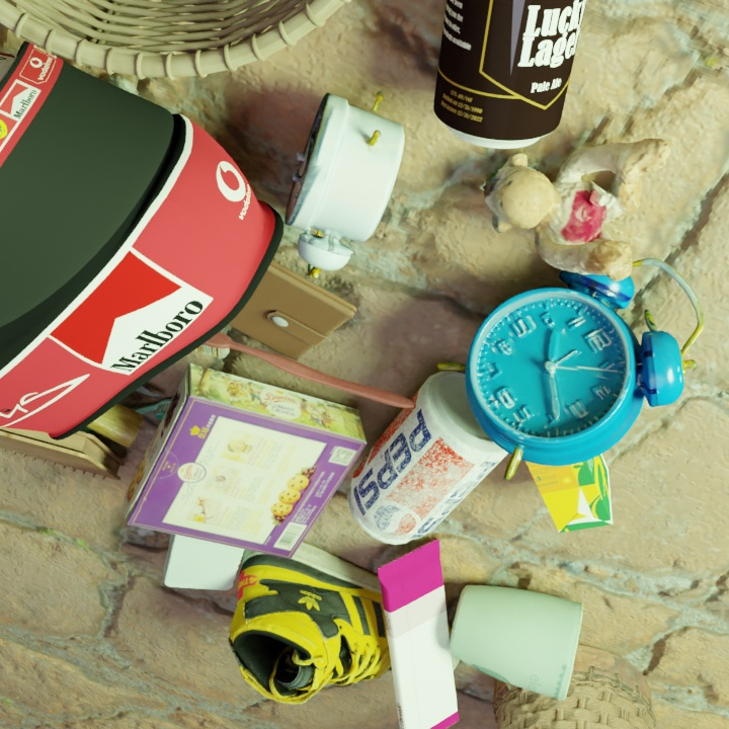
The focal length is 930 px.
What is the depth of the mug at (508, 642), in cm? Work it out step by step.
Opposite edges: (452, 622), (576, 653)
True size across the line of sight ≈ 11.4 cm
Apparent size = √((576 − 452)² + (653 − 622)²) = 128 px
Distance = focal length × true size / apparent size = 930 × 11.4 / 128 = 82.8 cm
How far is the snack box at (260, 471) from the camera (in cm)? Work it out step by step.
Opposite edges: (152, 440), (335, 491)
True size across the line of sight ≈ 14.8 cm
Apparent size = √((335 − 152)² + (491 − 440)²) = 190 px
Distance = focal length × true size / apparent size = 930 × 14.8 / 190 = 72.4 cm
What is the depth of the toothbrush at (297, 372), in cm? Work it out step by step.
Opposite edges: (210, 338), (412, 407)
True size across the line of sight ≈ 15.8 cm
Apparent size = √((412 − 210)² + (407 − 338)²) = 213 px
Distance = focal length × true size / apparent size = 930 × 15.8 / 213 = 69.0 cm
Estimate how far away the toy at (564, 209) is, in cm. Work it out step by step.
Opposite edges: (494, 226), (668, 146)
True size across the line of sight ≈ 11.5 cm
Apparent size = √((668 − 494)² + (226 − 146)²) = 192 px
Distance = focal length × true size / apparent size = 930 × 11.5 / 192 = 55.7 cm
